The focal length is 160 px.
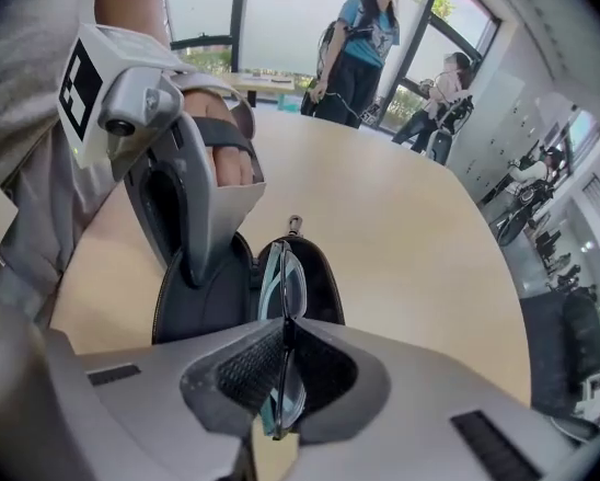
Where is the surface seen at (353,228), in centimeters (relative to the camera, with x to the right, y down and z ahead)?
(8.5, -1.9, 25.9)

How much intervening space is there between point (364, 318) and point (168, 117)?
265 mm

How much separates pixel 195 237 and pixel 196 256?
1.5 centimetres

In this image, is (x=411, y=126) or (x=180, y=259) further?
(x=411, y=126)

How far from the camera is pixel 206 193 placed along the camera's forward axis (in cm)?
8.3

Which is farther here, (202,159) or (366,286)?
(366,286)

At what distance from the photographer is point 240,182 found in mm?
121

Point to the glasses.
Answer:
[285, 283]

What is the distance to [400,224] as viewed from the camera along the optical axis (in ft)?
0.946

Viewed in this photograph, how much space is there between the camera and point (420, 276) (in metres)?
0.239

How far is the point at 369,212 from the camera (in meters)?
0.286

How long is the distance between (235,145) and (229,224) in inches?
2.40

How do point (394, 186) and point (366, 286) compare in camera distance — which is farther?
point (394, 186)

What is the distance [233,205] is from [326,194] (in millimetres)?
206

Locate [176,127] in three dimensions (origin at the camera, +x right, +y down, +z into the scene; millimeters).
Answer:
(-71, -66, 70)

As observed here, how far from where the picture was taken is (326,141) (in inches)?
14.98

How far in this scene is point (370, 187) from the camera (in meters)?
0.323

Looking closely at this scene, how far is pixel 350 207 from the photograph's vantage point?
282mm
